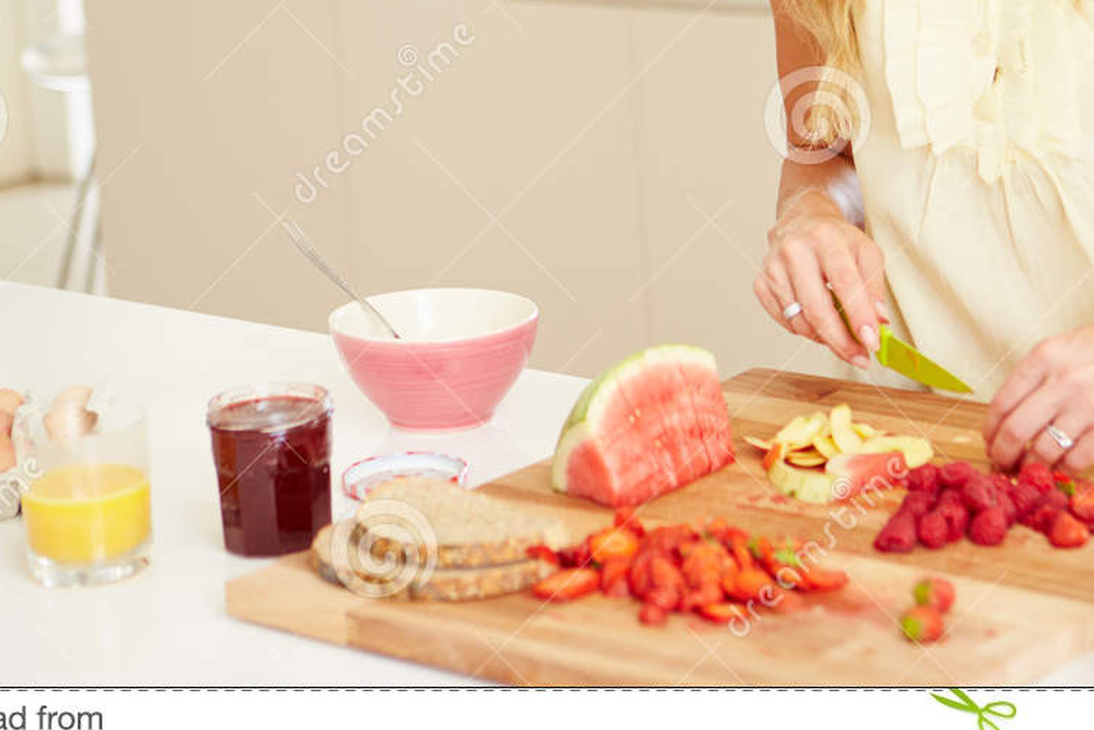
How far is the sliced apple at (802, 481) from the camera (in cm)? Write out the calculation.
Edges: (768, 478), (835, 491)
Physical size ≈ 4.8 cm
Size in pixels = √((835 − 768)² + (491 − 478)²) = 68 px
Focal length ≈ 2100 px
Distance = focal length × physical size / size in pixels = 2100 × 4.8 / 68 = 148.2 cm
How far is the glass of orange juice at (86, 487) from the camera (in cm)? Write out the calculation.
Edges: (83, 387), (83, 585)
Physical size ≈ 13.4 cm
Size in pixels = 585 − 387 = 198 px
Distance = focal length × physical size / size in pixels = 2100 × 13.4 / 198 = 142.1 cm
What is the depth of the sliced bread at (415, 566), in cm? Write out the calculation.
Edges: (309, 550), (533, 586)
Physical size ≈ 14.3 cm
Size in pixels = √((533 − 309)² + (586 − 550)²) = 227 px
Distance = focal length × physical size / size in pixels = 2100 × 14.3 / 227 = 132.3 cm
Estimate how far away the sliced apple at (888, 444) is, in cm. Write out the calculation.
Edges: (845, 453), (934, 453)
Physical size ≈ 6.5 cm
Size in pixels = 934 − 845 = 89 px
Distance = focal length × physical size / size in pixels = 2100 × 6.5 / 89 = 153.4 cm
